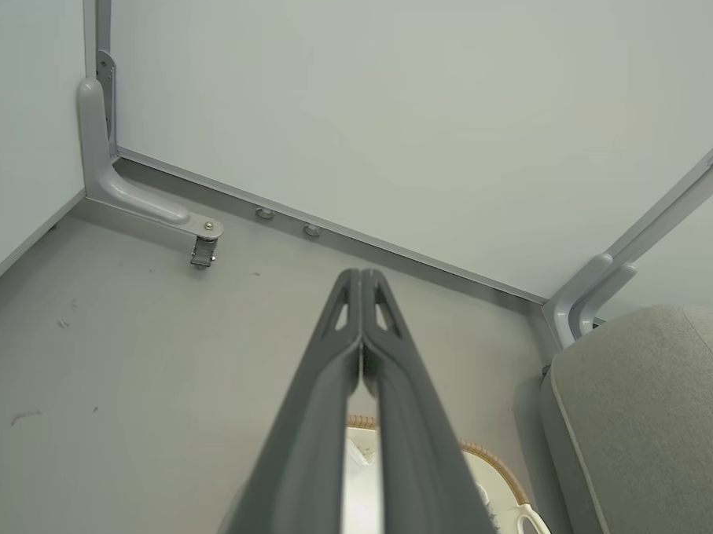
closest to cam between the spot at column 49, row 162 and the spot at column 131, row 289? Tell me briefly. Answer: The spot at column 49, row 162, by the look of it.
closest to cam between the spot at column 512, row 148 and the spot at column 93, row 318? Tell me briefly. Answer: The spot at column 93, row 318, by the look of it.
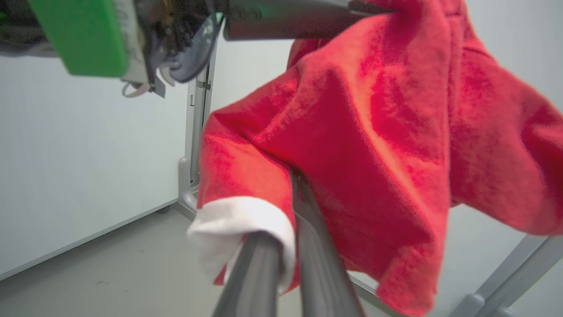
closest to cam between the spot at column 129, row 241 and the spot at column 94, row 123? Tell me briefly. Answer: The spot at column 94, row 123, by the look of it.
closest to cam between the spot at column 370, row 302 and the spot at column 70, row 33? Tell me briefly. Answer: The spot at column 70, row 33, by the look of it.
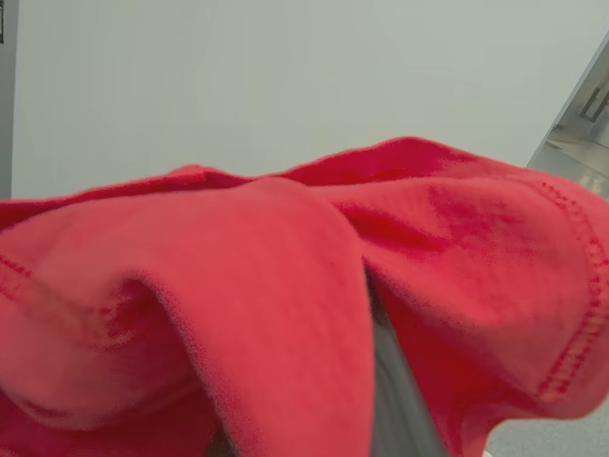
closest to cam between the spot at column 435, row 107 and the spot at column 23, row 147? Tell me briefly. Answer: The spot at column 23, row 147, by the look of it.
closest to cam between the spot at column 190, row 10 and the spot at column 506, row 65? Tell me briefly. Answer: The spot at column 190, row 10, by the look of it.
